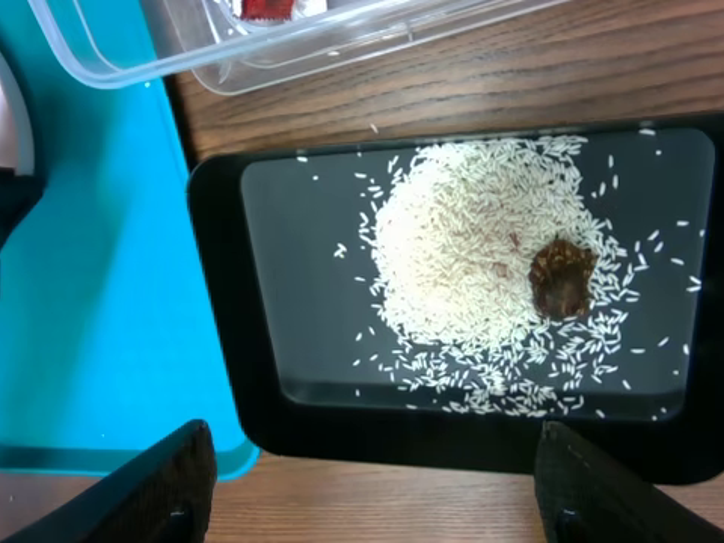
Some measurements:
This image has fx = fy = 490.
**Would the teal tray located at (91, 370) remain out ahead of the end effector after it moves 300mm forward?**
No.

**Relative to the gripper, how far over to the left or right is the black tray located at (322, 408)?**
Left: 36mm.

**how far forward along the gripper's axis is the black tray located at (322, 408) relative to the finger tips**
191mm.

**What lateral offset do the fingertips have to make up to be aligned with the teal tray located at (91, 370)?**
Left: 215mm.

